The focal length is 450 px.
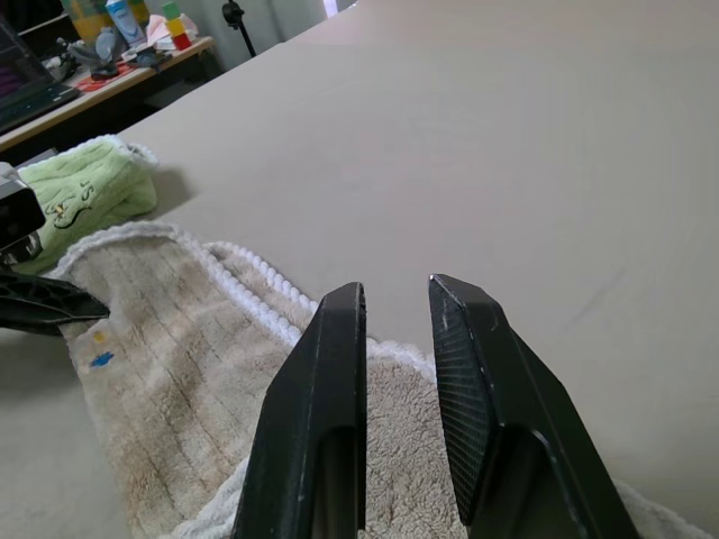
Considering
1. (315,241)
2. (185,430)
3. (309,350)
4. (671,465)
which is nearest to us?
(309,350)

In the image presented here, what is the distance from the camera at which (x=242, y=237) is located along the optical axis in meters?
0.310

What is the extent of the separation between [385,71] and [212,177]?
0.712 ft

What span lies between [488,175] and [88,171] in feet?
1.164

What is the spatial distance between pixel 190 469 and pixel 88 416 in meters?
0.085

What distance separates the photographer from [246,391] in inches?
7.83

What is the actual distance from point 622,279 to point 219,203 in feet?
0.958

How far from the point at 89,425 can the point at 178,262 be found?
109 mm

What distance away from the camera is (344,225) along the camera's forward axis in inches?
11.13

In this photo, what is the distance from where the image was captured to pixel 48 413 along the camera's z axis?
235mm

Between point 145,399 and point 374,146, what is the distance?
24.1 centimetres

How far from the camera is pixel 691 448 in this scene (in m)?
0.132

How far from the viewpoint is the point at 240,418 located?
0.616 ft

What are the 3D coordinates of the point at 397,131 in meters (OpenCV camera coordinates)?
(0.033, -0.111, 0.356)

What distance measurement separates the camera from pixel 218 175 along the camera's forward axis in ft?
1.333

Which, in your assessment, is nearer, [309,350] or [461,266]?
[309,350]

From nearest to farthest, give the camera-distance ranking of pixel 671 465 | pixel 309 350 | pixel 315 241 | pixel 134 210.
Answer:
pixel 309 350, pixel 671 465, pixel 315 241, pixel 134 210

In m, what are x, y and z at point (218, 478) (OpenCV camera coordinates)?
(-0.053, 0.081, 0.170)

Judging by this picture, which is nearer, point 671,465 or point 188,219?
point 671,465

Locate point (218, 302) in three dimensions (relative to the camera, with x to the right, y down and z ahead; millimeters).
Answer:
(-80, 19, 257)

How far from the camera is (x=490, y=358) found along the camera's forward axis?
6.7 cm

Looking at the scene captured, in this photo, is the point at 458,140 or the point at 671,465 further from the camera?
the point at 458,140

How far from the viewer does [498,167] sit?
27.5 cm
